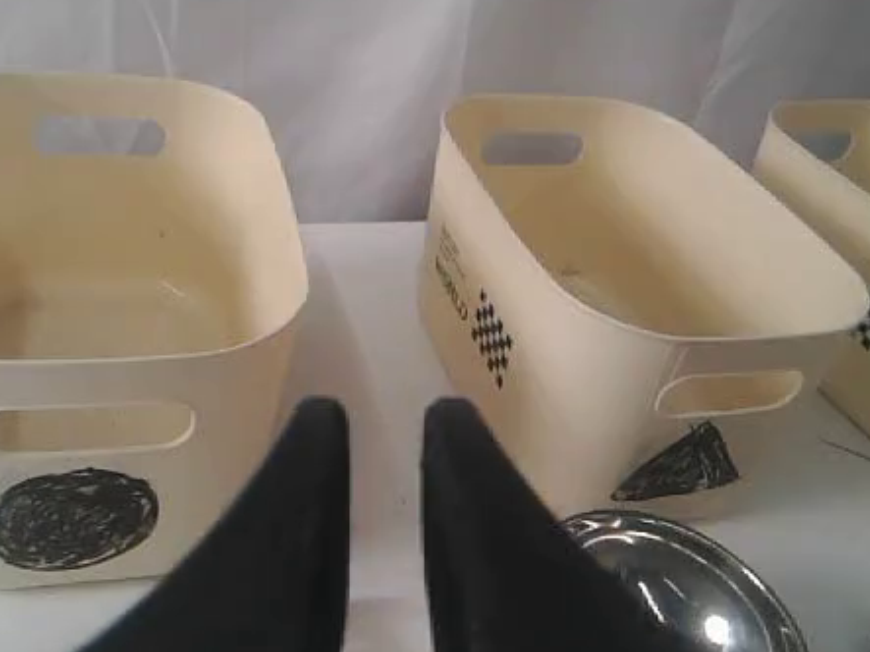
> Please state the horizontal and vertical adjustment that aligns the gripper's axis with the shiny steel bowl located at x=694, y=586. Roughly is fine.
right: 14 cm, down: 23 cm
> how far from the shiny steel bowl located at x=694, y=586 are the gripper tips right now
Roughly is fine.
35 cm
